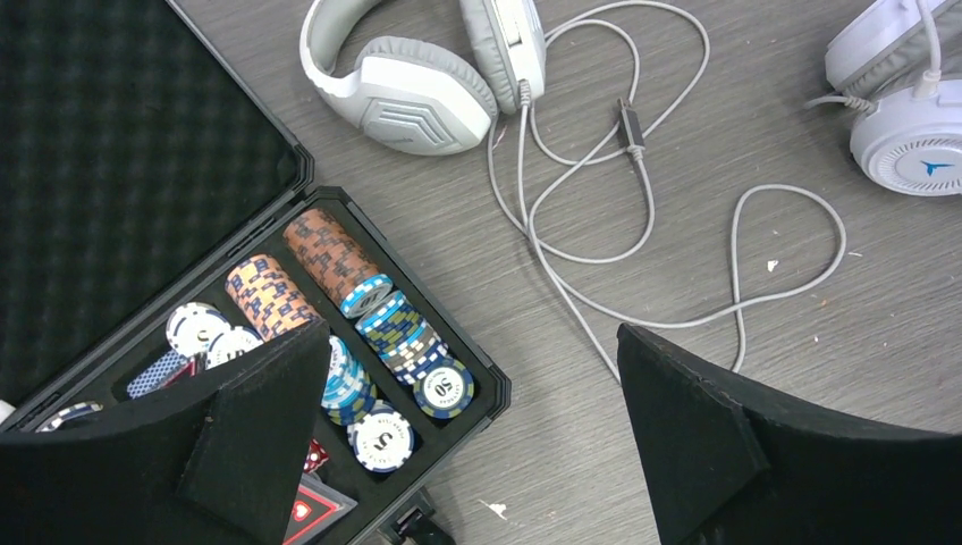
Question: How would the fingertips need to move, in m along the camera axes x right, y down, z forward, to reach the white over-ear headset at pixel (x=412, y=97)? Give x, y, z.
Answer: (-0.043, -0.138, 0.179)

